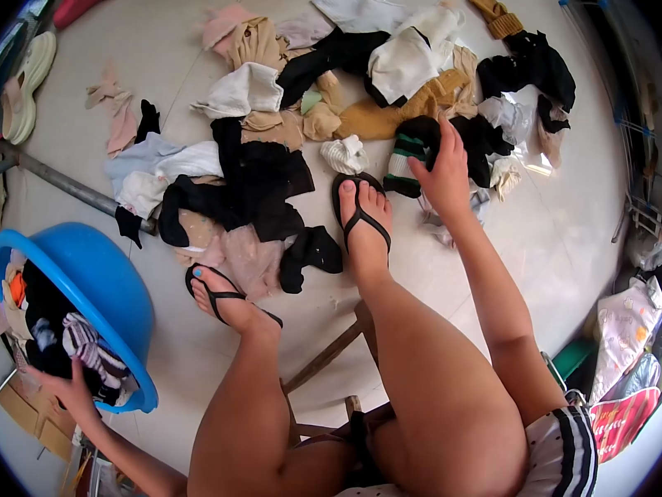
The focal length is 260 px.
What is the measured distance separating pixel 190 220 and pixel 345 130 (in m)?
0.27

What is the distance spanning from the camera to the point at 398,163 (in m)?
0.38

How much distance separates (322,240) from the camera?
43.8 cm

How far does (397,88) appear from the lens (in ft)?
1.00

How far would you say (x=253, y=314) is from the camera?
1.521ft

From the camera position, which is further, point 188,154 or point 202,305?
point 202,305

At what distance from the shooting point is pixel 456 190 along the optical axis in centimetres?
30.7

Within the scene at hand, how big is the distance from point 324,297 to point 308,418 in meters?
0.49

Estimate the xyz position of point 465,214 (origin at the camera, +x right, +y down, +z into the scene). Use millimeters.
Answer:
(178, -44, 300)

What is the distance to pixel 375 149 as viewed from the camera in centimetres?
41.2

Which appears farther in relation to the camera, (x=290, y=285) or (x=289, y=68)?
(x=290, y=285)

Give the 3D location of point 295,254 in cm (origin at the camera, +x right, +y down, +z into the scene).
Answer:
(-6.1, 1.0, 43.0)

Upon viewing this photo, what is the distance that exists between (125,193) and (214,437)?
395 millimetres

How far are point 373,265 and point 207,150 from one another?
0.32m

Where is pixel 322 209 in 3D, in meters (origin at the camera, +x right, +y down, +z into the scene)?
(-0.015, -0.068, 0.442)

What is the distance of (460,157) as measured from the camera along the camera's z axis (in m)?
0.32

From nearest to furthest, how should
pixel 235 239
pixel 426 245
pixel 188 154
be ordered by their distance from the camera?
1. pixel 188 154
2. pixel 235 239
3. pixel 426 245

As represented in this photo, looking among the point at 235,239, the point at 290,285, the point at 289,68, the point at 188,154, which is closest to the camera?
the point at 289,68

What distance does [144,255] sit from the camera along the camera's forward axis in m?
0.42

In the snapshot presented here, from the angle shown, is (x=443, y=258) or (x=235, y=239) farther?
(x=443, y=258)

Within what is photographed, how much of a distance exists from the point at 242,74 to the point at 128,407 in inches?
27.62

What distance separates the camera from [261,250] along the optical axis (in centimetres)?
41.7

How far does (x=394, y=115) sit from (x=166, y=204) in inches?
14.50
